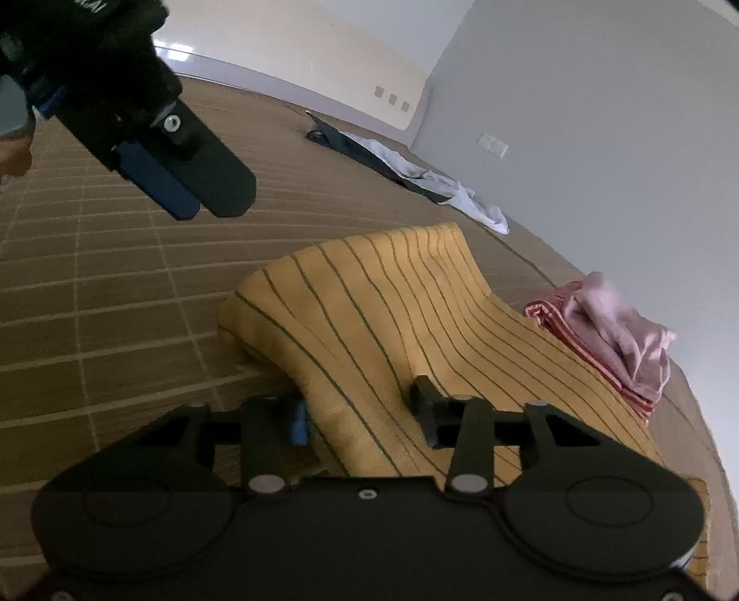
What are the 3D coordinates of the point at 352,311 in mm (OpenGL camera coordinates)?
(-6, -4, -159)

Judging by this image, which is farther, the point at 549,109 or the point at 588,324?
the point at 549,109

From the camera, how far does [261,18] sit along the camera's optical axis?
102.6 cm

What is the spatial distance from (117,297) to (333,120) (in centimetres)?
150.2

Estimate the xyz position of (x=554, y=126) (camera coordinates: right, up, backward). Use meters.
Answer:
(0.956, 0.886, -1.389)

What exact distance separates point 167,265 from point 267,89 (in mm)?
1436

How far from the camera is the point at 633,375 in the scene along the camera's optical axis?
0.289m

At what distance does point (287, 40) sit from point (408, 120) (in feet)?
2.987

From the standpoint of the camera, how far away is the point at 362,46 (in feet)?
4.567

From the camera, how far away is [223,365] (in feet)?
0.503

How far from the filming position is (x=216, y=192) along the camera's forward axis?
0.093 meters

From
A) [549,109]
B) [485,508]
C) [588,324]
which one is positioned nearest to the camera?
[485,508]

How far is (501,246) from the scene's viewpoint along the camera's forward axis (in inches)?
27.75

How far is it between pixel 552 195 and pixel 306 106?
4.114ft

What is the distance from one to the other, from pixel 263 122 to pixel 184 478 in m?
0.843

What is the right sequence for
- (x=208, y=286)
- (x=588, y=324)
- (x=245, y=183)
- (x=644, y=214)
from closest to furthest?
(x=245, y=183) → (x=208, y=286) → (x=588, y=324) → (x=644, y=214)

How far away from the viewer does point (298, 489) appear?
0.056 meters

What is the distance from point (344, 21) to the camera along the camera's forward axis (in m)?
1.248

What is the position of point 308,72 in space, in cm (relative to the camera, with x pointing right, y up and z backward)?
(-26.4, 105.5, -131.7)

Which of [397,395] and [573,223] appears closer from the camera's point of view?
[397,395]

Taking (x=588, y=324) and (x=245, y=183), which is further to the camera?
(x=588, y=324)

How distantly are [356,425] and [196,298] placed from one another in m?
0.122

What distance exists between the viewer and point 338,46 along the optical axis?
131.7 cm
